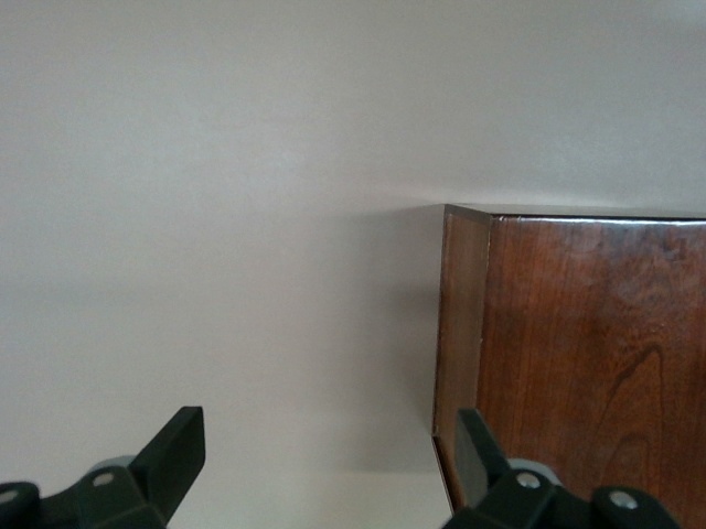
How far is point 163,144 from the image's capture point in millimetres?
570

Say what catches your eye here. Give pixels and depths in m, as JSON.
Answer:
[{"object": "box", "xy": [596, 353], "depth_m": 0.388}]

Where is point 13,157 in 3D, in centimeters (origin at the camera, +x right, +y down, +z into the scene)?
(-46.5, -15.2, 57.5)

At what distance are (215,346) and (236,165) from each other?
260 millimetres

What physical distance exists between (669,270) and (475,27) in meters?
0.37

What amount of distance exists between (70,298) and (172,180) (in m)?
0.23

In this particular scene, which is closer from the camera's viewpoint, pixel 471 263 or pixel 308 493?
pixel 471 263

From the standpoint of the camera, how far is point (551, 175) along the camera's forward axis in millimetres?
568

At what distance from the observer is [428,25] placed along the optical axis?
53.6 centimetres

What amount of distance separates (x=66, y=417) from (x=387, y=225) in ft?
1.85

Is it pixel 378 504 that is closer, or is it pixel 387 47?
pixel 387 47

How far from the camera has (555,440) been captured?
0.41 metres

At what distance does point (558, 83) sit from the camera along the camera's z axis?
0.55m

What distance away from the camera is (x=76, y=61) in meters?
0.55

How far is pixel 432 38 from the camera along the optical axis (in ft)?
1.77

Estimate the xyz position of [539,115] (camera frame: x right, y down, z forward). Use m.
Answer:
(0.239, -0.201, 0.554)

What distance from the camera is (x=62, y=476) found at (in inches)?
26.15

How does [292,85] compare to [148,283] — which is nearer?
[292,85]
